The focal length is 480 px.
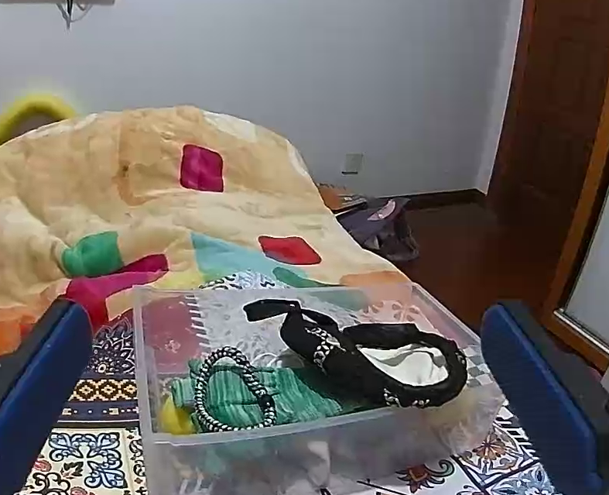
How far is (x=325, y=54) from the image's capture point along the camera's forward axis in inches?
68.58

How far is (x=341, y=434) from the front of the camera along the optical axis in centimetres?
26.3

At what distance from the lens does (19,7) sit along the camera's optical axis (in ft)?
3.868

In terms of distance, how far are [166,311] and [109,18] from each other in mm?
1290

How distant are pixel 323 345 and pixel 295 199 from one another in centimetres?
66.6

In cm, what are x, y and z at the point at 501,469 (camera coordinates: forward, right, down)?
(31.5, 14.8, 17.4)

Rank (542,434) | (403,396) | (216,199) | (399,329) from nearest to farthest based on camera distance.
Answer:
(542,434) < (403,396) < (399,329) < (216,199)

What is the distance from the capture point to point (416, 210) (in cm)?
234.0

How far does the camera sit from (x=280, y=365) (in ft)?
1.026

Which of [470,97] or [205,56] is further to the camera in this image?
[470,97]

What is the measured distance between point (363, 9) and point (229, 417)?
179.7 cm

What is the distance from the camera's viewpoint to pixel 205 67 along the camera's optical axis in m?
1.569

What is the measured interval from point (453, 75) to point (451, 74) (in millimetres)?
15

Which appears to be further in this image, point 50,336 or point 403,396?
point 403,396

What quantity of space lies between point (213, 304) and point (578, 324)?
4.329 ft

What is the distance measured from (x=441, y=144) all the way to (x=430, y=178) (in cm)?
18.1

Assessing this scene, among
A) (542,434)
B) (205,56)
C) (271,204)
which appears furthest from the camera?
(205,56)

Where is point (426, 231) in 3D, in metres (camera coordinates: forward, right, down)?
(2.161, 0.565, -0.066)

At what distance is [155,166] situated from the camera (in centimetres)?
80.7

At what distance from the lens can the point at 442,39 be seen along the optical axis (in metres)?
1.942

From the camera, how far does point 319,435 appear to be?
257 millimetres

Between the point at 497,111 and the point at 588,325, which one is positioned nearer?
the point at 588,325

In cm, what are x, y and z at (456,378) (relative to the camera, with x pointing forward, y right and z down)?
(27.6, 9.2, 8.3)
